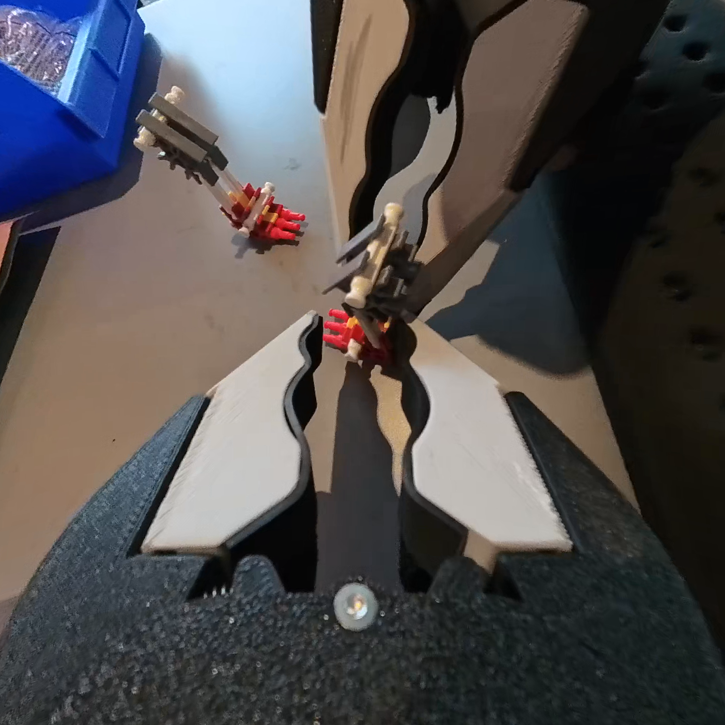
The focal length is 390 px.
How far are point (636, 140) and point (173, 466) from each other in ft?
0.65

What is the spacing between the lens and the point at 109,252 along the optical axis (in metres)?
0.26

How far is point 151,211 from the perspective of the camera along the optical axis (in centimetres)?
25.9

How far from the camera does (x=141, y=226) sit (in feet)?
0.84

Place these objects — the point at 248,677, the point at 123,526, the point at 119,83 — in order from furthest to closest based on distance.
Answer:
the point at 119,83 → the point at 123,526 → the point at 248,677

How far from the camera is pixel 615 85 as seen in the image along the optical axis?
16.6 cm

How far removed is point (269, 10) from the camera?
12.21 inches

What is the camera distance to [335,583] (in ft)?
0.48

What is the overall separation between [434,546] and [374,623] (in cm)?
2.4

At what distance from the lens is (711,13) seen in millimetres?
169

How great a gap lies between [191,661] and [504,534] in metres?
0.05

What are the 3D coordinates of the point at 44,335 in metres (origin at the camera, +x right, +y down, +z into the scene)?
(-0.198, -0.017, 0.244)

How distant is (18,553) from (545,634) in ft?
0.80

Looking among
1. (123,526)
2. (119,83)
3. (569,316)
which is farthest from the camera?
(119,83)

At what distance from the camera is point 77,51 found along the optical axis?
0.26 metres

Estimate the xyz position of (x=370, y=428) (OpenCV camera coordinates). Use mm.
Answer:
(4, 28, 165)

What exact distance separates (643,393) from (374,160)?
11.7cm

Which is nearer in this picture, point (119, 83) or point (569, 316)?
point (569, 316)

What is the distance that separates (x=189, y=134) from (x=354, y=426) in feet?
0.49

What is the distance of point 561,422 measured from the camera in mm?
146

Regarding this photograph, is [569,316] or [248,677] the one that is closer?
[248,677]

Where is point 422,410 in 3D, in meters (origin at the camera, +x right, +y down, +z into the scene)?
(0.015, 0.012, 0.100)
